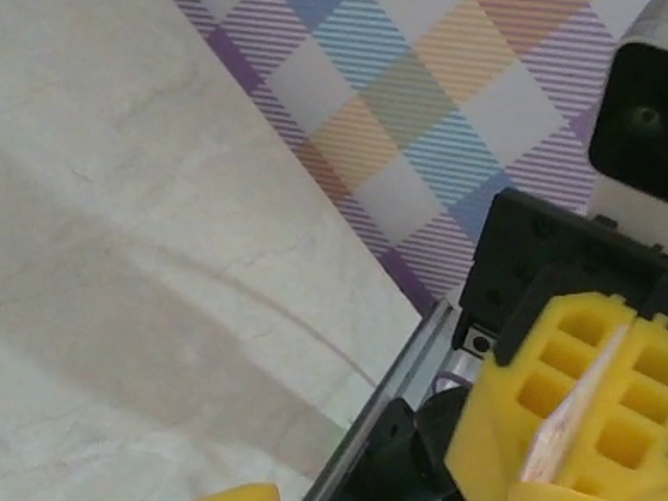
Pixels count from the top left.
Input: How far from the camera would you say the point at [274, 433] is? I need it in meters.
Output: Maybe 0.544m.
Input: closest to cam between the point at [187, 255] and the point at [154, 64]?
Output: The point at [187, 255] is nearer the lens.
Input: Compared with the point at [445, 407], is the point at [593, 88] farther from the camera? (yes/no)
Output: yes
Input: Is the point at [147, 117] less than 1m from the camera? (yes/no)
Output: yes
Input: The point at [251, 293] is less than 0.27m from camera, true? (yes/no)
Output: no
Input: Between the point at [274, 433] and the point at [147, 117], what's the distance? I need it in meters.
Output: Roughly 0.313m.
